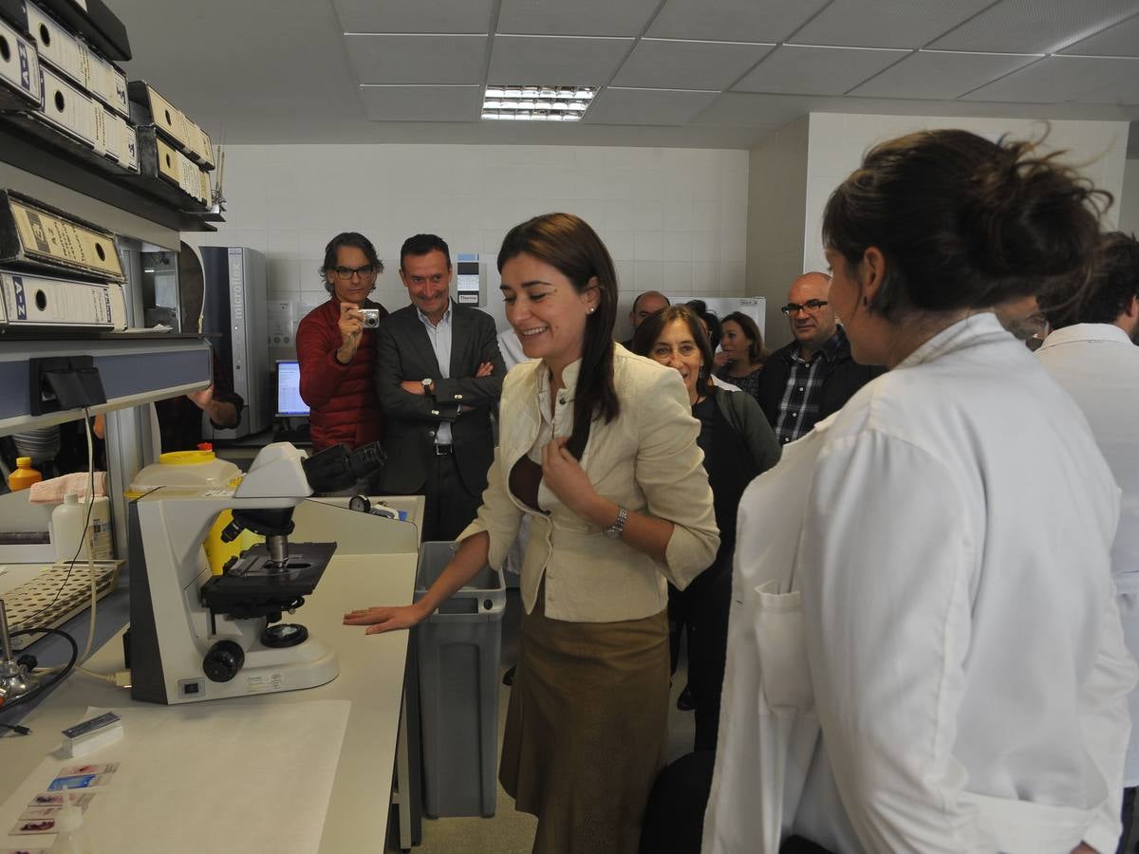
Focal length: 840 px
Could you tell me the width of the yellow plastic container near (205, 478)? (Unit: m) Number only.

0.26

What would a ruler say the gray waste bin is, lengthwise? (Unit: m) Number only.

0.73

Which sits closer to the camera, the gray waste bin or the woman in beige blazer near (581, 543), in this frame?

woman in beige blazer

